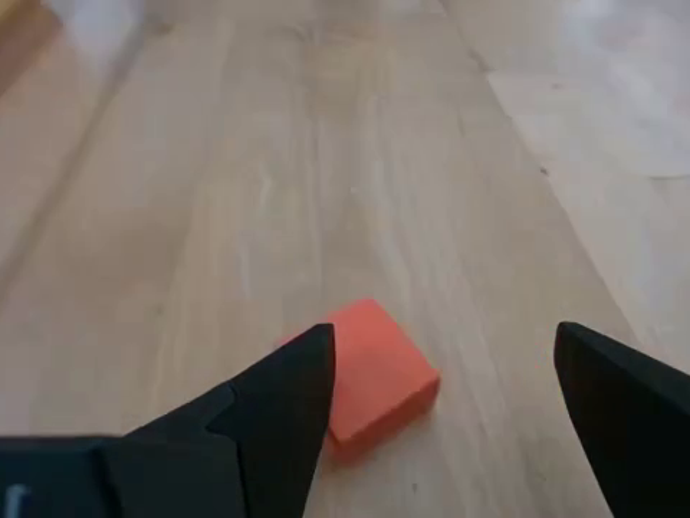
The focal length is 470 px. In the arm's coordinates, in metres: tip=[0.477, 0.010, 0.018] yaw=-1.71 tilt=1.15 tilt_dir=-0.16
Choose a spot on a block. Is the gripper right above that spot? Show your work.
Block: at (365, 376)
Going straight down, the gripper lands at: (439, 361)
Error right in the image ~ -0.018 m
Error up in the image ~ -0.004 m
Image right, in the arm's axes = (cos(yaw), sin(yaw)) = (cos(-1.71), sin(-1.71)) = (-0.139, -0.990)
Image up, in the arm's axes = (-sin(yaw), cos(yaw)) = (0.990, -0.139)
Move = error right * image right + error up * image up = -0.018 * (-0.139, -0.990) + (-0.004) * (0.990, -0.139) = (-0.001, 0.018) m
Goal = tip + move = (0.477, 0.010) + (-0.001, 0.018) = (0.476, 0.028) m
Distance to move = sqrt((-0.001)**2 + 0.018**2) = 0.018 m
Lined up (within 0.02 m)? 0.018 < 0.02, so yes
